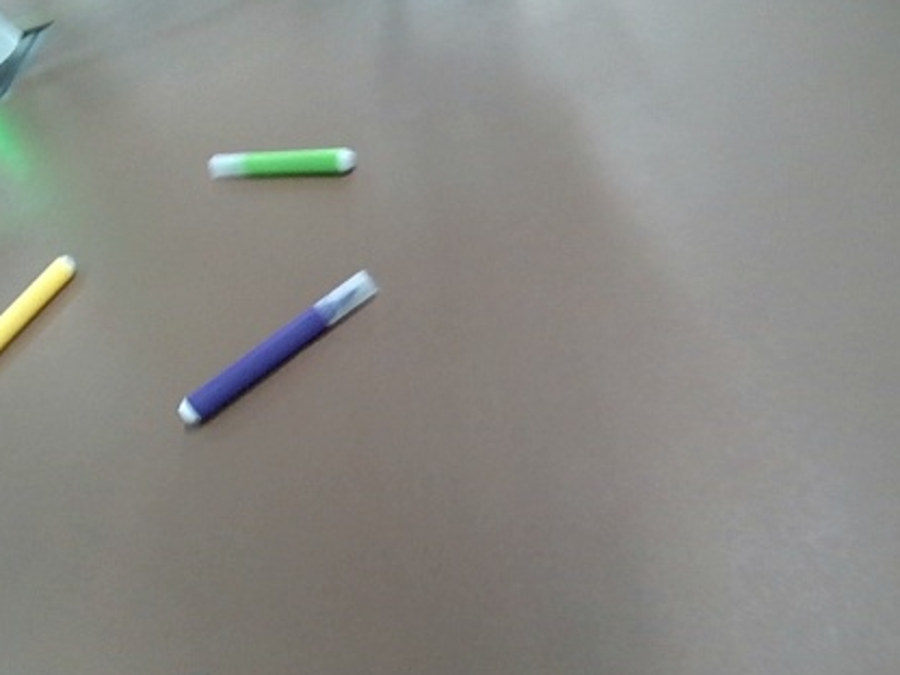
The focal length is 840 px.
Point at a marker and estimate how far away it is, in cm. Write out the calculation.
Location: (347, 297)
Endpoints: (182, 419), (372, 281)
Size in the image = sqrt((372 - 182)**2 + (419 - 281)**2) = 235 px
True size ~ 13.5 cm
Distance from the camera = focal length * true size / size in the image = 840 * 13.5 / 235 = 48.3 cm
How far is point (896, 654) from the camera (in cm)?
28.1
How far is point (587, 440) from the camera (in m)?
0.379
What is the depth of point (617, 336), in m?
0.413
